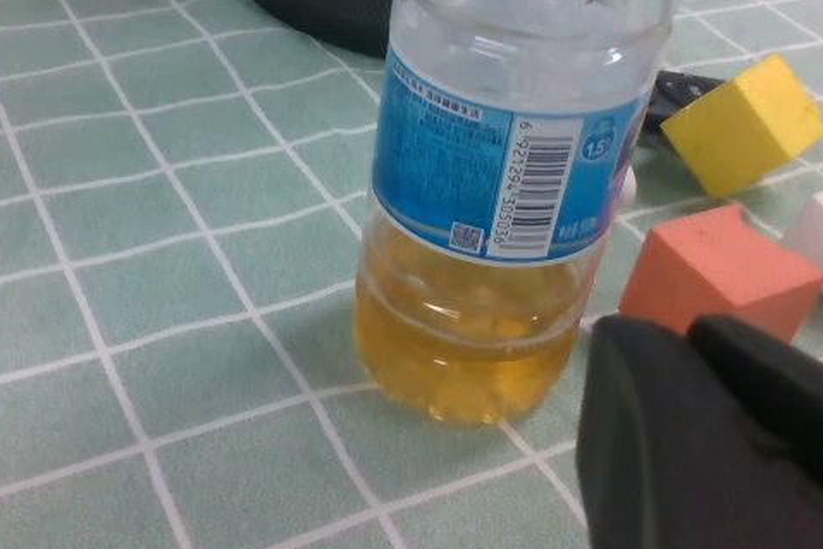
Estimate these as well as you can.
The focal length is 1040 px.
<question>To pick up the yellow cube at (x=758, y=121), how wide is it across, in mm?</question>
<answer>34 millimeters</answer>
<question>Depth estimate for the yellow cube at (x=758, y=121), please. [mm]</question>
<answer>368 millimeters</answer>
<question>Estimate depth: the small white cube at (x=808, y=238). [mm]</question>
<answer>347 millimeters</answer>
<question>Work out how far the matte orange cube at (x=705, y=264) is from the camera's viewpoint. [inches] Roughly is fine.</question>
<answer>12 inches</answer>
